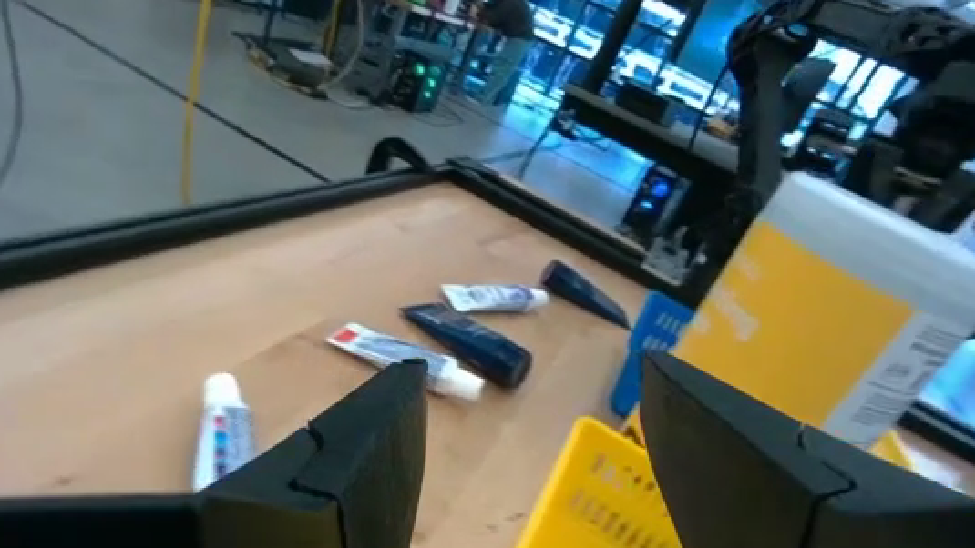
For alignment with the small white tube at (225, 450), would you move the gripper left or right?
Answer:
left
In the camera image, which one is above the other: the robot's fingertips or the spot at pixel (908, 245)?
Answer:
the spot at pixel (908, 245)
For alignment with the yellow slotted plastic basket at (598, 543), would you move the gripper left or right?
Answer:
right
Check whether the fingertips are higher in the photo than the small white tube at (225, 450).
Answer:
yes
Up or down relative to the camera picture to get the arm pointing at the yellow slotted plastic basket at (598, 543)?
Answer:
down
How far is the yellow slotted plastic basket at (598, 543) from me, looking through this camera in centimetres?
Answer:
31.6
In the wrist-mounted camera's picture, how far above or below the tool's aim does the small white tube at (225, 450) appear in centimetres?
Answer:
10.7 down
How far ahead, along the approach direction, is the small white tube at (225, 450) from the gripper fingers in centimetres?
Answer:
11.7
